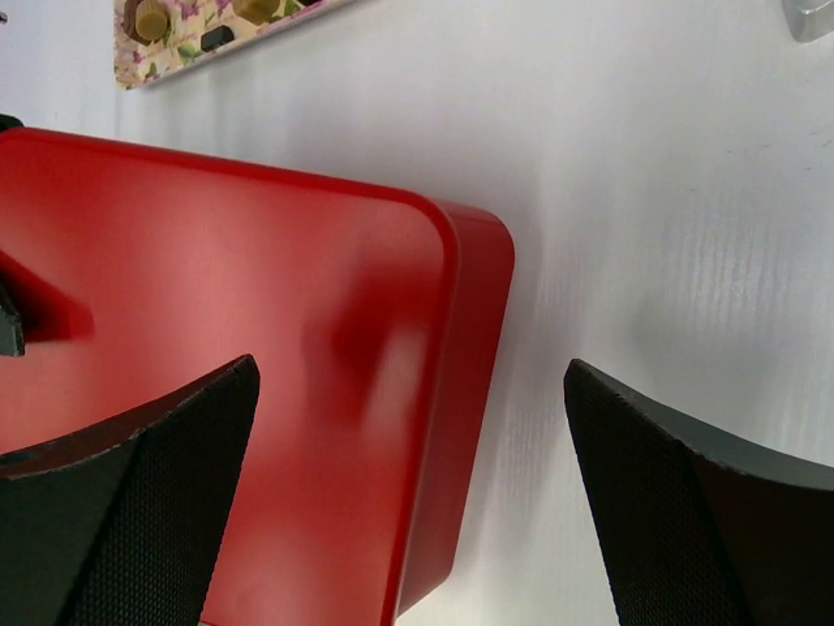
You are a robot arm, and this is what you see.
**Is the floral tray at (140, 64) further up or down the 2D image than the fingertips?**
up

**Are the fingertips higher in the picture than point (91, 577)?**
yes

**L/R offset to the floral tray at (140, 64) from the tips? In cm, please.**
left 22.2 cm

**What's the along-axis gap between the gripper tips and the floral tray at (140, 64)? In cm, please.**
32.9 cm

